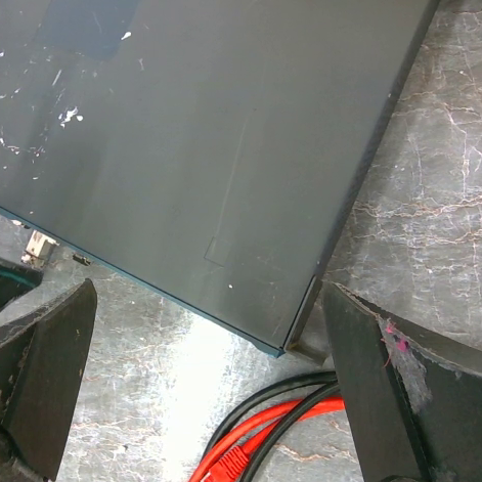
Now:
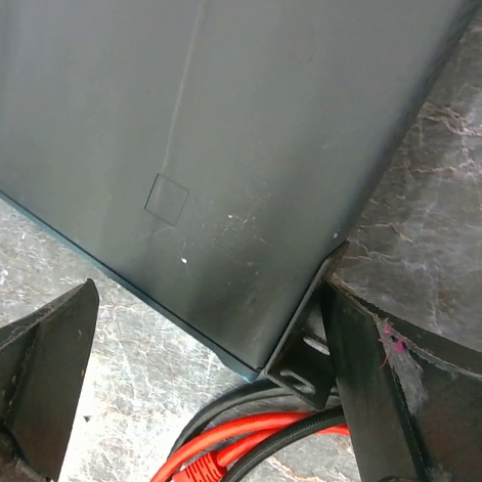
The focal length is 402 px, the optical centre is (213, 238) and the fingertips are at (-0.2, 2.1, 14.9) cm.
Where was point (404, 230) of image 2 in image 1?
[353, 271]
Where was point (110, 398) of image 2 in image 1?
[148, 424]
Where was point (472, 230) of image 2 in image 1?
[389, 268]
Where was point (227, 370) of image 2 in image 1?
[247, 381]
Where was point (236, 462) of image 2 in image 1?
[257, 448]
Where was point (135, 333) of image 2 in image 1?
[173, 364]
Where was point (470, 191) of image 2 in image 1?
[385, 247]
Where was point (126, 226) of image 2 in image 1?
[190, 269]
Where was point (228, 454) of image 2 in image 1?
[252, 442]
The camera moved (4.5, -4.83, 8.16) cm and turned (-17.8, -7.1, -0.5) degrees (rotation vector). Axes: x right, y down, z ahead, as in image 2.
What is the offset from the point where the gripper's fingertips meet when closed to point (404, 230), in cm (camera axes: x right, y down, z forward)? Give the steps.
Match in image 1: (353, 271)
Lens distortion: small
Corrected for the turn = (353, 271) rotated by (17.8, 7.1, 0.5) degrees = (416, 144)
Disparity in y = 144 - 230 = -86 px
Pixels from centre = 144 - 238 = -94 px
Depth = (focal length * move down - pixels from centre * move ahead) / disparity = (402 * (-4.83) - (-94) * 8.16) / (-86) = (-1941.66 - (-767.04)) / (-86) = -1174.62 / (-86) = 13.7 cm
Right of the camera = (x - centre x) * depth / focal length = (404 - 213) * 13.7 / 402 = 6.5 cm
Down from the camera = (y - centre y) * depth / focal length = (230 - 238) * 13.7 / 402 = -0.3 cm
Offset = (right, down, depth) - fingertips = (6.5, -0.3, 13.7) - (-0.2, 2.1, 14.9) = (6.7, -2.4, -1.2) cm
Would the fingertips close on that exact spot? no
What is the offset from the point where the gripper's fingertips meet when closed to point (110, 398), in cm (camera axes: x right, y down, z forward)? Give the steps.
Match in image 1: (148, 424)
Lens distortion: small
Corrected for the turn = (148, 424) rotated by (17.8, 7.1, 0.5) degrees = (201, 286)
Disparity in y = 286 - 398 = -112 px
Pixels from centre = 286 - 238 = 48 px
Depth = (focal length * move down - pixels from centre * move ahead) / disparity = (402 * (-4.83) - 48 * 8.16) / (-112) = (-1941.66 - 391.68) / (-112) = -2333.34 / (-112) = 20.8 cm
Right of the camera = (x - centre x) * depth / focal length = (110 - 213) * 20.8 / 402 = -5.3 cm
Down from the camera = (y - centre y) * depth / focal length = (398 - 238) * 20.8 / 402 = 8.3 cm
Offset = (right, down, depth) - fingertips = (-5.3, 8.3, 20.8) - (-0.2, 2.1, 14.9) = (-5.1, 6.2, 5.9) cm
Would the fingertips close on that exact spot? no
